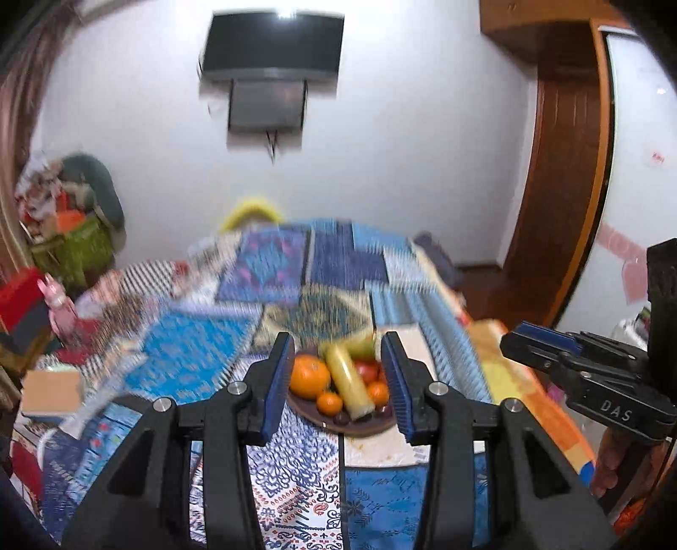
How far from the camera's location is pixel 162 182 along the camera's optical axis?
1.165m

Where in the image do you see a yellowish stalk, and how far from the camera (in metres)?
(349, 385), 0.319 metres

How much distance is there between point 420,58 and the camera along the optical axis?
1158mm

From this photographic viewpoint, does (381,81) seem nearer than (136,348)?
No

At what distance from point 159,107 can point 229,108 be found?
44.7 centimetres

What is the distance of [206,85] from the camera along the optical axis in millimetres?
986

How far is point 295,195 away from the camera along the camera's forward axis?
1.445 meters

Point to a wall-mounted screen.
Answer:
(273, 42)

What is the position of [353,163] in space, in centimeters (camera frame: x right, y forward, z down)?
(7.8, 143.5, -63.8)

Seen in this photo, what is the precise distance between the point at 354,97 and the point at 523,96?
1.568 meters

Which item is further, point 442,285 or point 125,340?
point 442,285

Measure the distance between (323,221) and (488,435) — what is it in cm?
82.7

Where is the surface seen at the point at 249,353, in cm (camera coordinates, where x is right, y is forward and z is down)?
(-15.4, 41.2, 13.8)

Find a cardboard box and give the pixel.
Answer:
(51, 394)

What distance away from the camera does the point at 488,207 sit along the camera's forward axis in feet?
6.069

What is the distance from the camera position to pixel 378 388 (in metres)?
0.340

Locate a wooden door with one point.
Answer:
(563, 203)

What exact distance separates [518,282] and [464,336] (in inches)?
78.57

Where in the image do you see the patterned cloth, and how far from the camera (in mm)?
(296, 487), 213 mm

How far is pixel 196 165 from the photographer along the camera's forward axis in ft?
3.908

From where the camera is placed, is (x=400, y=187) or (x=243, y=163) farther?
(x=400, y=187)

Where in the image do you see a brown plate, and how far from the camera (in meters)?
(360,430), 0.285 meters

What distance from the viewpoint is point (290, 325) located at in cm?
49.5
